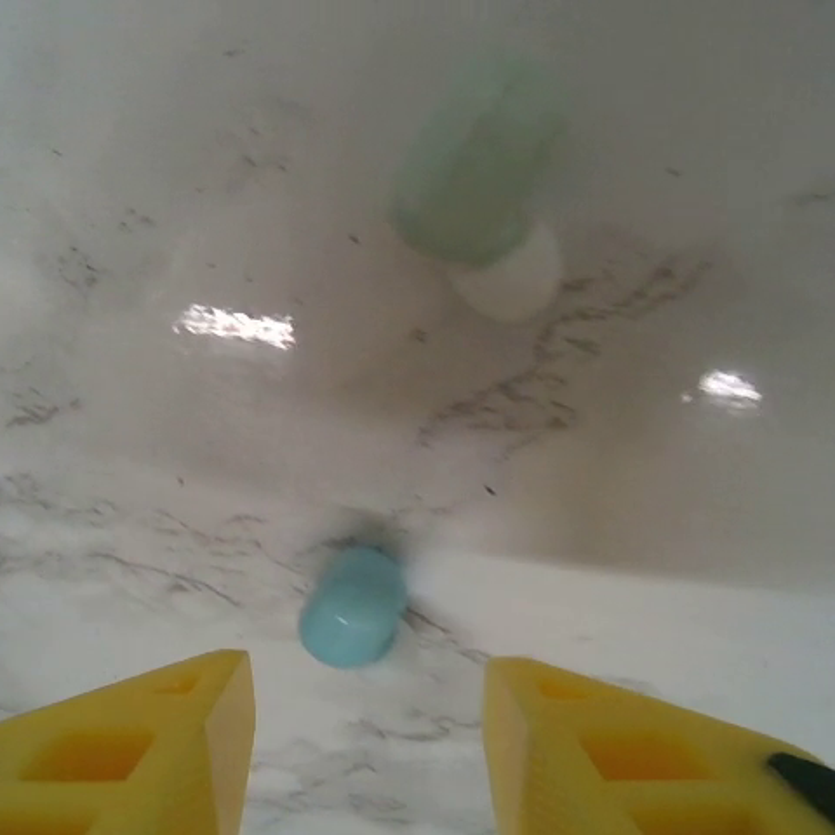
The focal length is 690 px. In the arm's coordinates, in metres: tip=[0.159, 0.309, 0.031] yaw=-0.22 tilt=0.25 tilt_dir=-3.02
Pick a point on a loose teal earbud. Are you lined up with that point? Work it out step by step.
Loose teal earbud: at (352, 606)
Spot straight below the gripper: (391, 604)
Error right in the image ≈ -0.005 m
Error up in the image ≈ 0.001 m
Image right, in the arm's axes = (cos(yaw), sin(yaw)) = (cos(-0.22), sin(-0.22)) = (0.976, -0.218)
Image up, in the arm's axes = (-sin(yaw), cos(yaw)) = (0.218, 0.976)
Move = error right × image right + error up × image up = -0.005 × (0.976, -0.218) + 0.001 × (0.218, 0.976) = (-0.005, 0.002) m
New position = tip + move = (0.159, 0.309) + (-0.005, 0.002) = (0.154, 0.311) m
Length of the move = √((-0.005)² + 0.002²) = 0.005 m
Lined up (within 0.02 m)? 0.005 < 0.02, so yes
